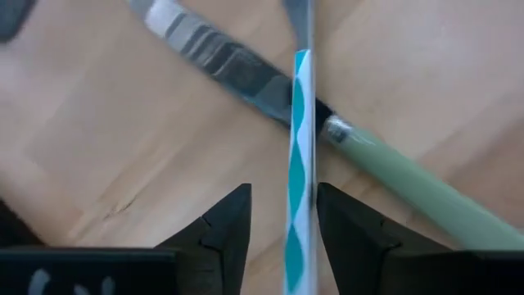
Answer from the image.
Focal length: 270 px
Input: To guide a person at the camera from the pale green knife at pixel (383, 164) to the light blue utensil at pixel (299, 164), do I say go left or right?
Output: left
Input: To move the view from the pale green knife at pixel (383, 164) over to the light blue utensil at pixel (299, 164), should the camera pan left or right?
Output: left
